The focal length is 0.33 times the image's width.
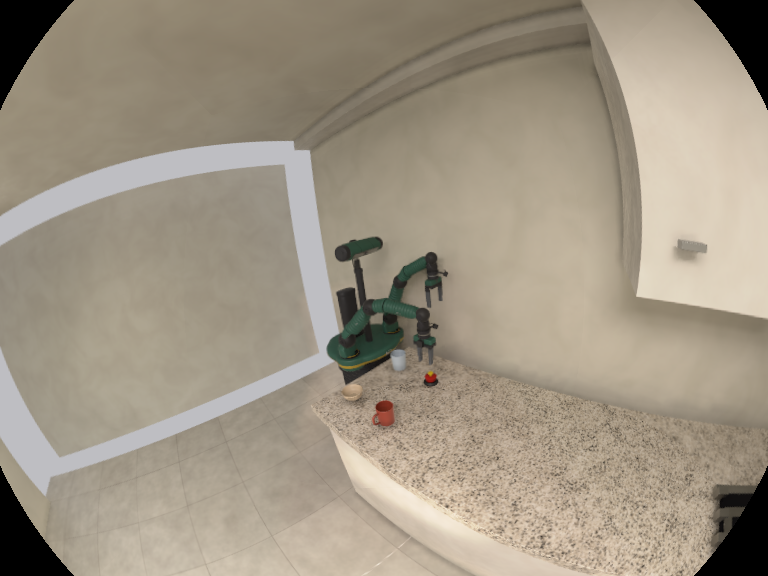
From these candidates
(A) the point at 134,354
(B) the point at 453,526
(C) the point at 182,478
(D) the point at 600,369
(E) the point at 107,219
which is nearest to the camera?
(B) the point at 453,526

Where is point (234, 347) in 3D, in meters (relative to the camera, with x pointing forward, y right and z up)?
(2.735, -1.856, -0.739)

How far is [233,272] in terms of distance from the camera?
8.722ft

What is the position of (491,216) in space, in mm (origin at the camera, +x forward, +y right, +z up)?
(1195, 552, 367)

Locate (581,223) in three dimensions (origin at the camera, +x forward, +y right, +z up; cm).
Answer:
(86.8, 87.4, 28.6)

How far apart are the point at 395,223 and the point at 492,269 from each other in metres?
0.736

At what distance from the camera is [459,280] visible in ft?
4.777

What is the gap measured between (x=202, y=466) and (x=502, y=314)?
109.82 inches

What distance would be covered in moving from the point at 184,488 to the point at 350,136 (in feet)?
10.922

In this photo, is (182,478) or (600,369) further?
(182,478)

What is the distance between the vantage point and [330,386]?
279.2 centimetres

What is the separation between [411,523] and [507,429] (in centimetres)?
76.7

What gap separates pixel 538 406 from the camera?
93.0 centimetres

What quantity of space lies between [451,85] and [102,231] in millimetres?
3420

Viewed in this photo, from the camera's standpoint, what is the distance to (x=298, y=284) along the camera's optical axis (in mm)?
3286

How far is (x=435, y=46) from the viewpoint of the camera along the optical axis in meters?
0.861

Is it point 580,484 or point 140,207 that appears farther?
point 140,207

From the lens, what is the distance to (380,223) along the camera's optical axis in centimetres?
180.2

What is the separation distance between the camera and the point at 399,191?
62.48 inches

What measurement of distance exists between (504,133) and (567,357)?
1.176 meters

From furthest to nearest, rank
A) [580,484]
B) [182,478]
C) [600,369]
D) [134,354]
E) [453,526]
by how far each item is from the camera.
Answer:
[134,354] > [182,478] > [600,369] > [453,526] > [580,484]

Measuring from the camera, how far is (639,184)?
0.372 metres
